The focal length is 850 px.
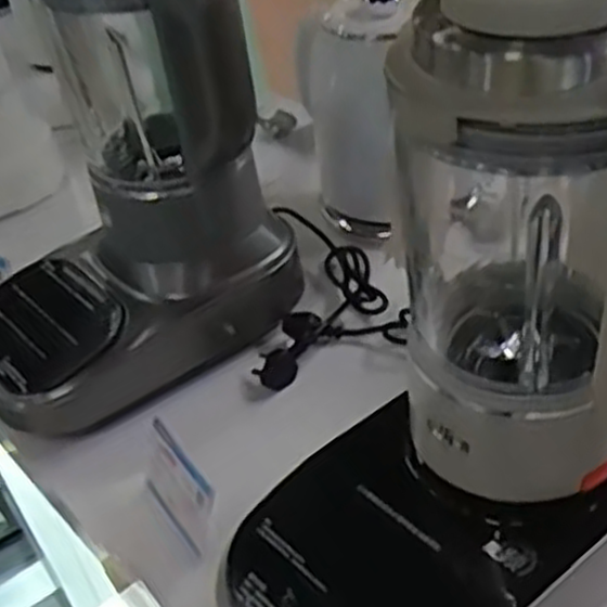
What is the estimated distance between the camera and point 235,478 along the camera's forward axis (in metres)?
0.734

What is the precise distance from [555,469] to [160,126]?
491mm

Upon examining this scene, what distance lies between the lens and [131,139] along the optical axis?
2.628 ft

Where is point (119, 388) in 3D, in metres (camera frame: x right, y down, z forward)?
(-0.153, 0.073, 0.743)

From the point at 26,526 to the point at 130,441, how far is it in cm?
47.1

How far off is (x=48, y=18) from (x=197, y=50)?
159 millimetres

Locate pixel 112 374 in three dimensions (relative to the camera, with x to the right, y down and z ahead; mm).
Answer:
(-156, 60, 730)

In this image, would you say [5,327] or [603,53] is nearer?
[603,53]

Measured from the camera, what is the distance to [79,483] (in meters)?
0.717

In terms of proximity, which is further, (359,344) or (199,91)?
(359,344)

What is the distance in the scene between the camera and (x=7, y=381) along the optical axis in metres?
0.733

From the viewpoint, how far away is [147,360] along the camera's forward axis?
738mm

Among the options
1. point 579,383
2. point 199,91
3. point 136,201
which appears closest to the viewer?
point 579,383

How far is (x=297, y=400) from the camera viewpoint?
76.0cm

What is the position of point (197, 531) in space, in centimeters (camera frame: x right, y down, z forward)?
(-7.6, 16.6, 62.2)

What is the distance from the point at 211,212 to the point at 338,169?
0.252 metres

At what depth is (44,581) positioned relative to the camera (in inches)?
46.41

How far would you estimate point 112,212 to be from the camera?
2.530ft

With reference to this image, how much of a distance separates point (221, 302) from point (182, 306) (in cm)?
3.4

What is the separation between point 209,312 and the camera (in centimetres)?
75.7

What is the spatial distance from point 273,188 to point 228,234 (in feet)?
0.976

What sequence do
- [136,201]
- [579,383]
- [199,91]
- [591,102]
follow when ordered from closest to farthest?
[591,102], [579,383], [199,91], [136,201]
